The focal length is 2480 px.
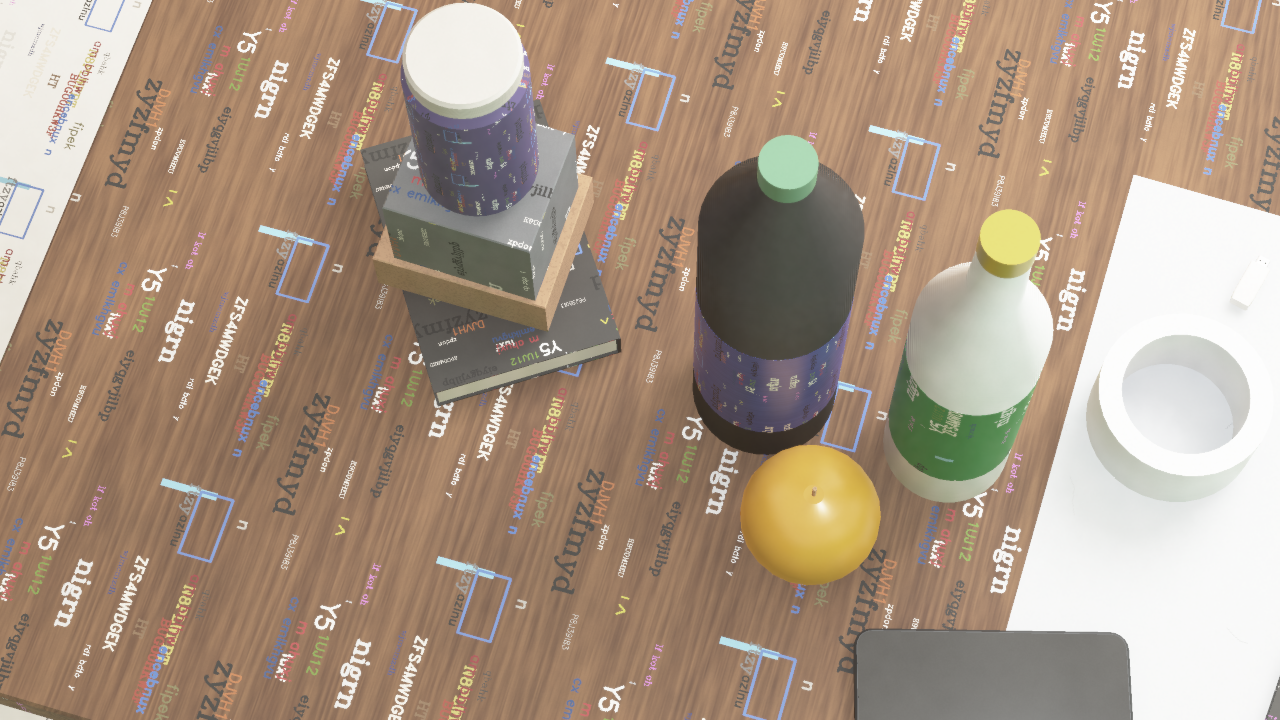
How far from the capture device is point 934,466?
1442mm

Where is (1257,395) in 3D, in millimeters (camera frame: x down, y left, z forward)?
(21, -365, 1466)

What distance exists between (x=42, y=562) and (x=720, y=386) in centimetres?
42.1

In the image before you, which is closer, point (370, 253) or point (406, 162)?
point (406, 162)

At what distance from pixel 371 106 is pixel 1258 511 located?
610mm

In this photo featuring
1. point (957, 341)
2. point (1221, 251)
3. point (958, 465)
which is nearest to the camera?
point (957, 341)

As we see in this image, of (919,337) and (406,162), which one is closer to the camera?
(919,337)

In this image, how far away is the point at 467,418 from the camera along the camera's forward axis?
1.517 meters

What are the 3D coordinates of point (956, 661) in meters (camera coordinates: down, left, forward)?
(0.176, -0.185, 1.449)

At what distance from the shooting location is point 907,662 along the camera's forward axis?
4.754 ft

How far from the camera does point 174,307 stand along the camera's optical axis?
1.546 metres

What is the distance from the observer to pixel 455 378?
1501 millimetres

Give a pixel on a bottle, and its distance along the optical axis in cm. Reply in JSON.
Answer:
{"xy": [774, 297], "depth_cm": 128.8}

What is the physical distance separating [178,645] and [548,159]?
361 mm

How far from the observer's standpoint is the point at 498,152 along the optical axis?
1348 millimetres

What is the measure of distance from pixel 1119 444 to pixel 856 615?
7.26 inches

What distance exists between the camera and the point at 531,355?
59.32 inches

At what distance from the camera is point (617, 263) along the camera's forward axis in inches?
61.20
